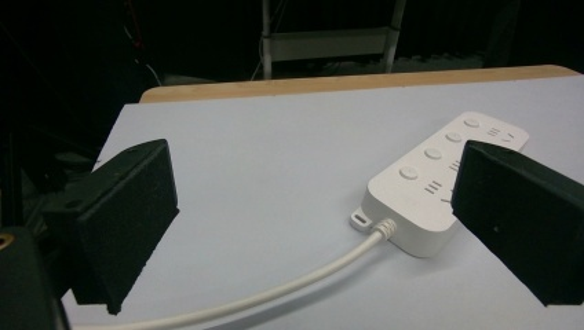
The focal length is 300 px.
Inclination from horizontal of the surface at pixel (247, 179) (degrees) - 0°
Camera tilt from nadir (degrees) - 52°
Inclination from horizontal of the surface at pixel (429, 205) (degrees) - 0°
